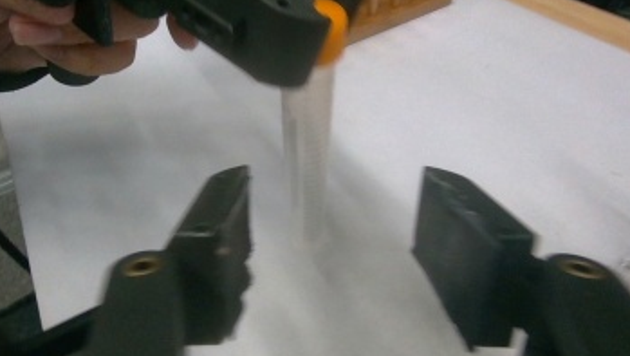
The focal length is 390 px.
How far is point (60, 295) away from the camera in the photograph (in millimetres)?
219

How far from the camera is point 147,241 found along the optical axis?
24.2cm

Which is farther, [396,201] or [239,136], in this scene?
[239,136]

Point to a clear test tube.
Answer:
(311, 141)

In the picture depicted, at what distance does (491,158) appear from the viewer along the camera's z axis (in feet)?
0.938

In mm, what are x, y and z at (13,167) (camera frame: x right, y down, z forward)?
(-228, -8, 284)

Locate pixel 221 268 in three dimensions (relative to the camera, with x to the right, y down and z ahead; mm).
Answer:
(-19, 18, 77)

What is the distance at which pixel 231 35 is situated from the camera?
97 millimetres

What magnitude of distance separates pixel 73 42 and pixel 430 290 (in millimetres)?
211

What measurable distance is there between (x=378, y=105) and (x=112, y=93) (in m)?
0.234

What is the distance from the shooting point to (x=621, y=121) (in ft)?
1.010

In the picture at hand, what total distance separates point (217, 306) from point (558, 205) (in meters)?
0.252

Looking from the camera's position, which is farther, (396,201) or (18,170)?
(18,170)

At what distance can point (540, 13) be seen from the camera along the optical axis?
452 millimetres

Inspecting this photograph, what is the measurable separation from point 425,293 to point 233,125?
0.619ft

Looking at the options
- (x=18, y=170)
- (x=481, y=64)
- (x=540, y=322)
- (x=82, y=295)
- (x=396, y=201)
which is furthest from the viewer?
(x=481, y=64)

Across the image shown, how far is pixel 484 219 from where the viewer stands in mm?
78

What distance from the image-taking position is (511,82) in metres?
0.342
